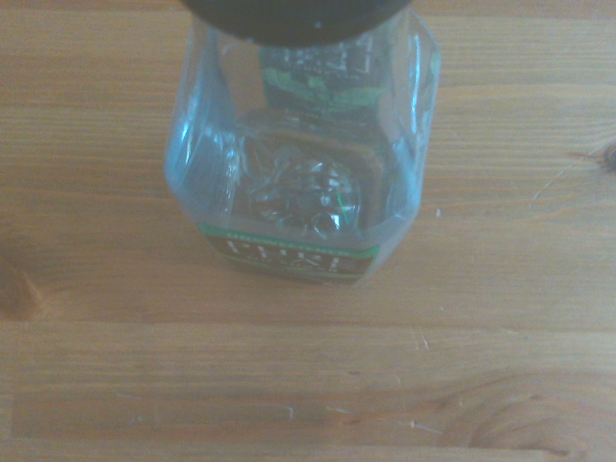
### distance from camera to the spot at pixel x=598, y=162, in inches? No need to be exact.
Roughly 10 in

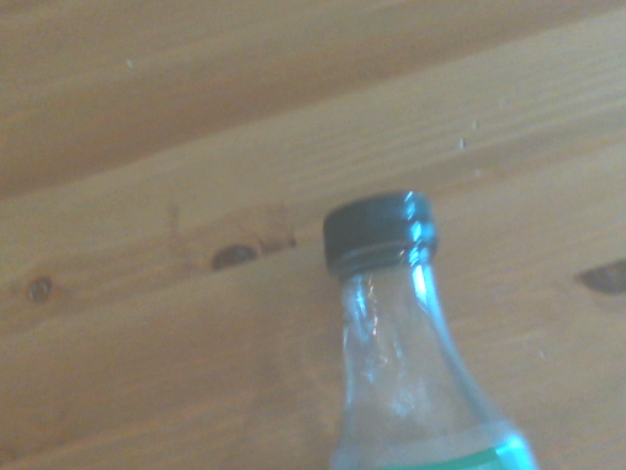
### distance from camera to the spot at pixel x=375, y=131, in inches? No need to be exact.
Roughly 14 in

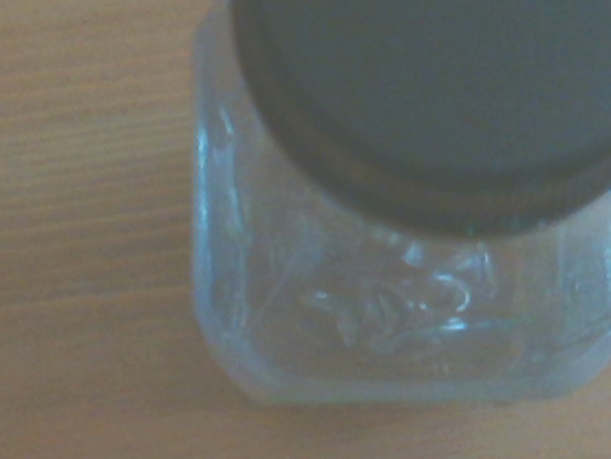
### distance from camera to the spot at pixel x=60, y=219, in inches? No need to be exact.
Roughly 12 in

